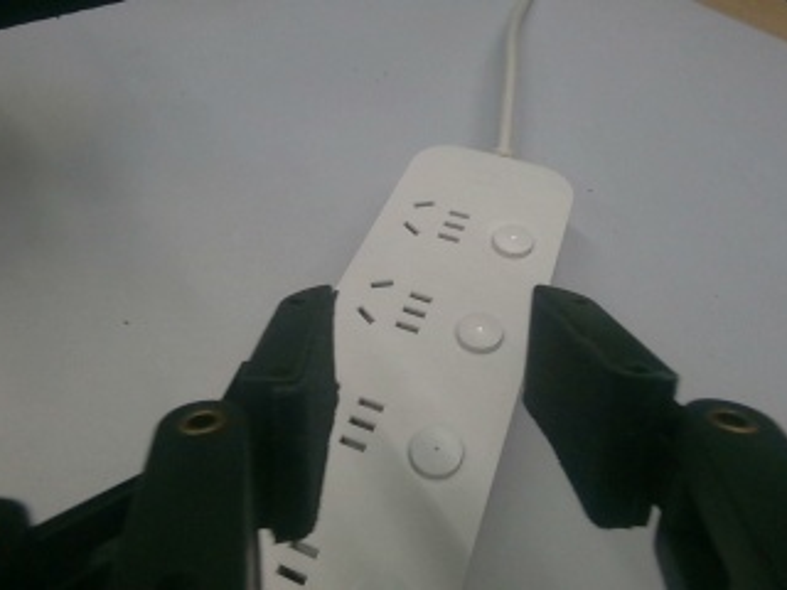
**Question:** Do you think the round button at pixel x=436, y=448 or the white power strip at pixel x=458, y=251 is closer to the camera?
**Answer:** The round button, by the look of it.

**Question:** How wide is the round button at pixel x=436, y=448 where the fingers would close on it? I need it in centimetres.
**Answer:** That'd be about 1.4 centimetres.

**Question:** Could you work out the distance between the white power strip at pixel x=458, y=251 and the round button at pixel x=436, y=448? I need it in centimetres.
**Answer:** Best guess: 7.5 centimetres.

